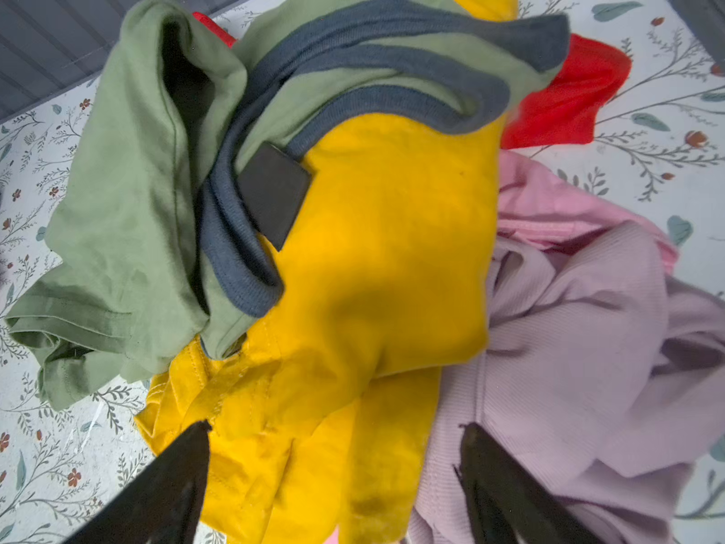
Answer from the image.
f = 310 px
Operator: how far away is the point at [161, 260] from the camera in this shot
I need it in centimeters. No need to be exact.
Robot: approx. 13 centimeters
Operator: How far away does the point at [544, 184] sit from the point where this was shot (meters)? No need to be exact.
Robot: approx. 0.21 meters
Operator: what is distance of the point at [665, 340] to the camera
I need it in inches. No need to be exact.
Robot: approx. 7 inches
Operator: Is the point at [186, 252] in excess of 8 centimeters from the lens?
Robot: yes
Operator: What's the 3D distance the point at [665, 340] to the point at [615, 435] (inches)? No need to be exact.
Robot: approx. 2 inches
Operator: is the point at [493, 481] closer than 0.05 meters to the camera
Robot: no
